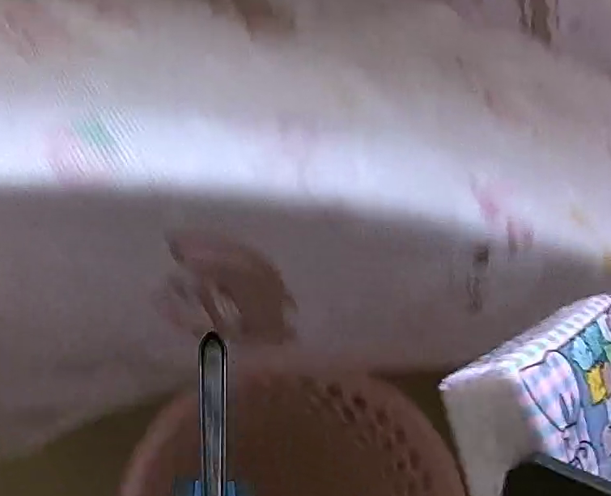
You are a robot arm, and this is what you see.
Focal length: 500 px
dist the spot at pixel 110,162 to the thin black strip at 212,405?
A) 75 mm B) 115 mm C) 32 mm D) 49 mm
A
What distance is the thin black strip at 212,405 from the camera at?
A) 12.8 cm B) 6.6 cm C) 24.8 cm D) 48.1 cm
A
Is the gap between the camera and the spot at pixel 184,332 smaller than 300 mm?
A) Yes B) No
A
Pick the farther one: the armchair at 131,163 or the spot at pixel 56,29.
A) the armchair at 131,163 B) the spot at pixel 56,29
B
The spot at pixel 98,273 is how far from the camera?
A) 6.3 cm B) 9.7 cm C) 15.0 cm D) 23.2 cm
C
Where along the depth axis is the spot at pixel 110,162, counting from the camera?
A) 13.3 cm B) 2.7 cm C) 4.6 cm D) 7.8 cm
A
